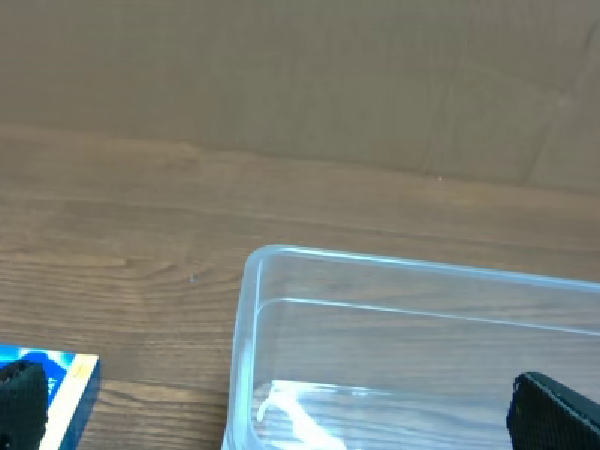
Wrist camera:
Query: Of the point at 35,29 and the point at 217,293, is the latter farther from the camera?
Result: Nope
